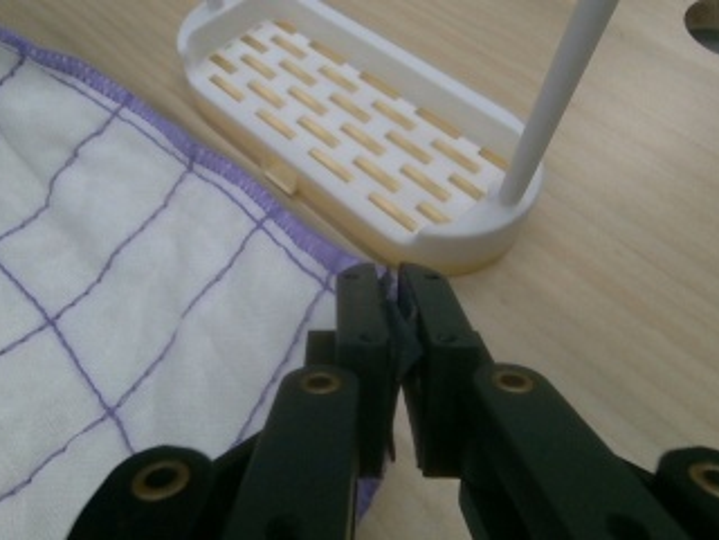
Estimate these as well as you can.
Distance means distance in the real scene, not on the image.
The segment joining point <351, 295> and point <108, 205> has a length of 15 cm.
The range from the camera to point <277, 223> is 18 cm.
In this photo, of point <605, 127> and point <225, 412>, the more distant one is point <605, 127>.
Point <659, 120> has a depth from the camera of 21 cm.
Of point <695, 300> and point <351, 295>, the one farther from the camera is point <695, 300>.
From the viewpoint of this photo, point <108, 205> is 19 cm away.
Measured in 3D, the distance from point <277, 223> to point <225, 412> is 7 cm.
